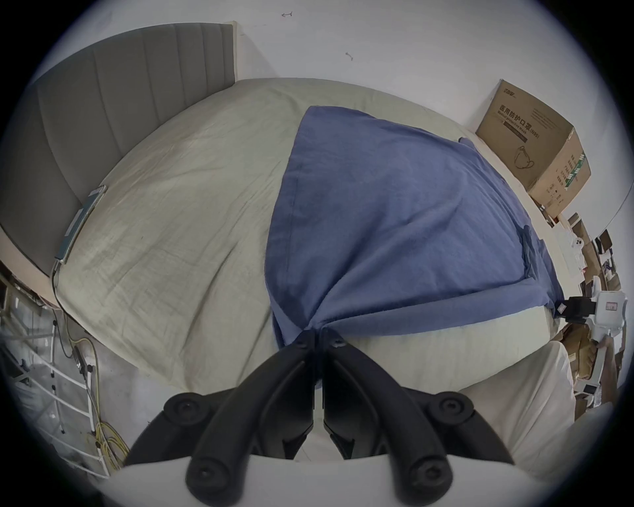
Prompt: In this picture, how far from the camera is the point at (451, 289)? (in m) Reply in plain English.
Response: It's about 0.166 m away.

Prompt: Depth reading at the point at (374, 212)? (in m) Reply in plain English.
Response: Roughly 0.200 m.

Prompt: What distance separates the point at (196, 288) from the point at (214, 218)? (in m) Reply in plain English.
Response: approx 0.076 m

